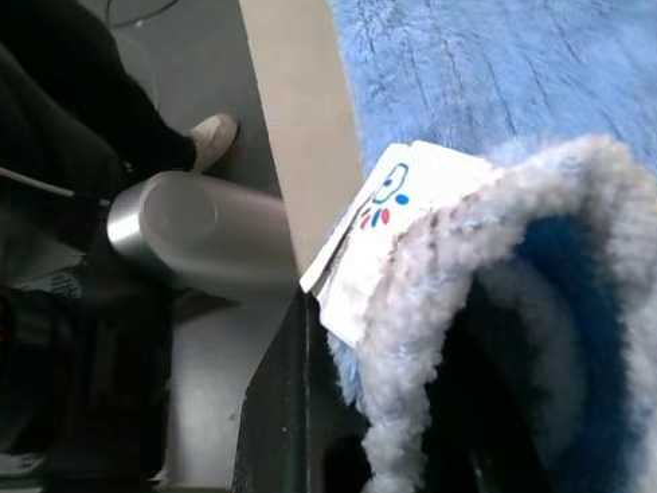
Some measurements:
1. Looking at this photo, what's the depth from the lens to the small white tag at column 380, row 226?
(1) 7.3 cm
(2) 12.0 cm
(1) 7.3 cm
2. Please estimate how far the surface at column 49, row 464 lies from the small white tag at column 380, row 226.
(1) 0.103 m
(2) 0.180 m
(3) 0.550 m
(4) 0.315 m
(4) 0.315 m
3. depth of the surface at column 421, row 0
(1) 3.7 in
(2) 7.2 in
(2) 7.2 in
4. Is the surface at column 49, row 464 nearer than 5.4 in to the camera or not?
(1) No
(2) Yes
(1) No
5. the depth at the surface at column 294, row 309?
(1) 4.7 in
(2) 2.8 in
(2) 2.8 in
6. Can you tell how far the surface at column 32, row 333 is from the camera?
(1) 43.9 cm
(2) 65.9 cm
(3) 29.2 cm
(3) 29.2 cm
